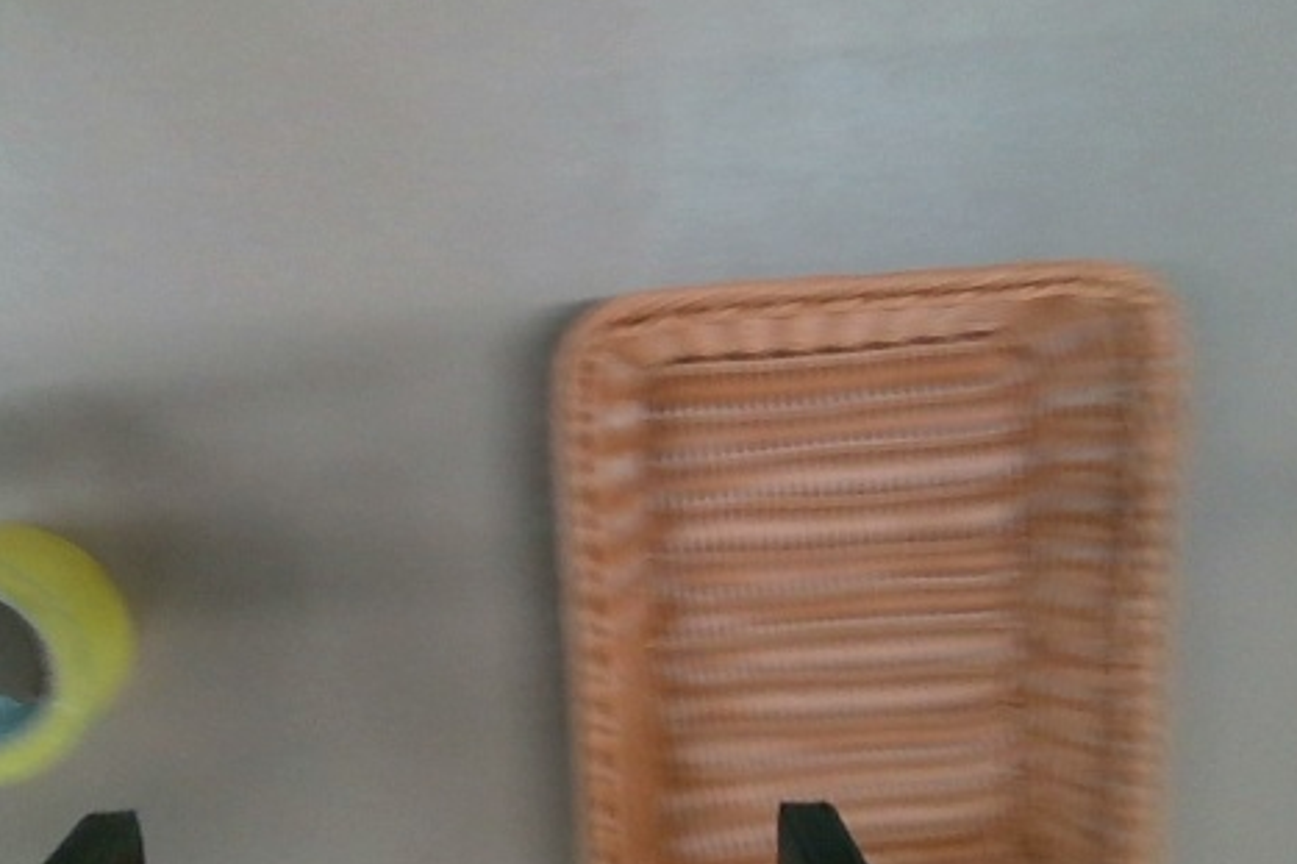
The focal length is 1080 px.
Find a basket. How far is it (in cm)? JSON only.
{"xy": [598, 682], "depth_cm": 45.7}
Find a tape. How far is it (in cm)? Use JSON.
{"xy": [59, 707], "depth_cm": 46.1}
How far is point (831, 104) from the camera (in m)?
0.46
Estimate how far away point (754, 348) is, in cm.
47.1
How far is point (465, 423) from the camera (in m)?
0.49
